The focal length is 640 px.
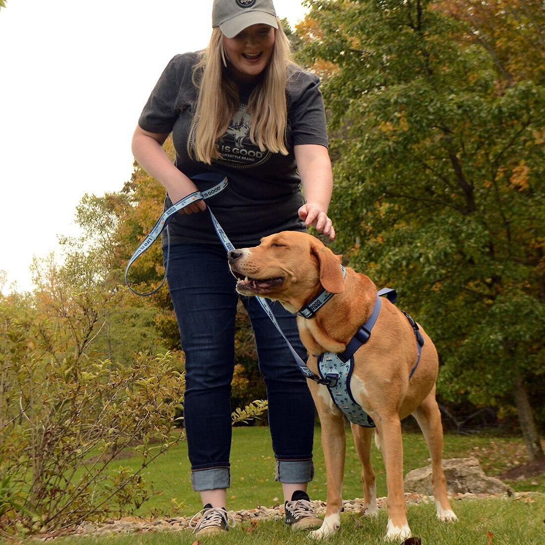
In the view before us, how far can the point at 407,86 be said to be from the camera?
1235cm

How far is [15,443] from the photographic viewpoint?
13.8 feet

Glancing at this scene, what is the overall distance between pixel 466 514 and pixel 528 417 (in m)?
10.7

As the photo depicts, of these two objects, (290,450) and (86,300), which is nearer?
(290,450)

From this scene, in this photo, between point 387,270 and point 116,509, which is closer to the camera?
point 116,509

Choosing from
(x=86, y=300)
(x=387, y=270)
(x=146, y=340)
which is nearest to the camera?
(x=86, y=300)

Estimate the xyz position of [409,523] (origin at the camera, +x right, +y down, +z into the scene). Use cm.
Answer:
(75, 137, 349)

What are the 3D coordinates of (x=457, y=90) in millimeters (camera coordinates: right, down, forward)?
(3670, -3611, 12711)

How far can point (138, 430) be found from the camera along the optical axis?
5.02m

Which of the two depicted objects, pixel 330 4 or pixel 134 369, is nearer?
pixel 134 369

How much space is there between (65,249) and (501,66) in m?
24.0

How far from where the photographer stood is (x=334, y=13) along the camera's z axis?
1427 cm

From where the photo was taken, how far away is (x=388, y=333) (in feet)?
10.7

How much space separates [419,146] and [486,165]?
1457mm

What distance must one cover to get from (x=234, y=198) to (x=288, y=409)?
1.25 metres

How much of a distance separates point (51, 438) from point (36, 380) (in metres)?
0.51

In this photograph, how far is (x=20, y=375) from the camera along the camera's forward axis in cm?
442

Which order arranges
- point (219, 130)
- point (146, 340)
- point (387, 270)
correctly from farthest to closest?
point (146, 340), point (387, 270), point (219, 130)

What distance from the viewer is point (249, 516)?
5484 millimetres

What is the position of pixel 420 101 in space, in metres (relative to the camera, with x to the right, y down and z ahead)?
(2.85, -3.30, 12.30)

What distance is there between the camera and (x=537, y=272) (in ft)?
45.4

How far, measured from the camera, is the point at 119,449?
5.28 m

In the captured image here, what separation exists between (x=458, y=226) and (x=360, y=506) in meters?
7.75
